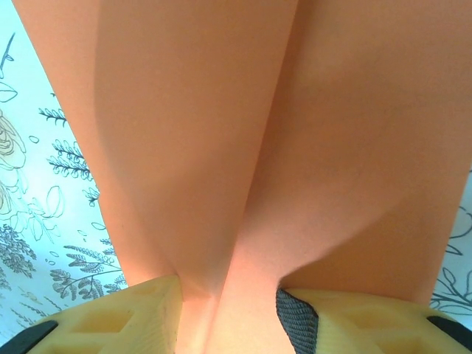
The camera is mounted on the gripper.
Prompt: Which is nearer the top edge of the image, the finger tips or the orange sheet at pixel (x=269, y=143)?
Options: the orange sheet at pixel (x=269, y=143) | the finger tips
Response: the orange sheet at pixel (x=269, y=143)

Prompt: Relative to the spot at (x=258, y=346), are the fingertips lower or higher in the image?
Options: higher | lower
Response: higher

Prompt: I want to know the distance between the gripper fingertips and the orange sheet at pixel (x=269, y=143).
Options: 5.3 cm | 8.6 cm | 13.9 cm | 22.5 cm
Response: 5.3 cm

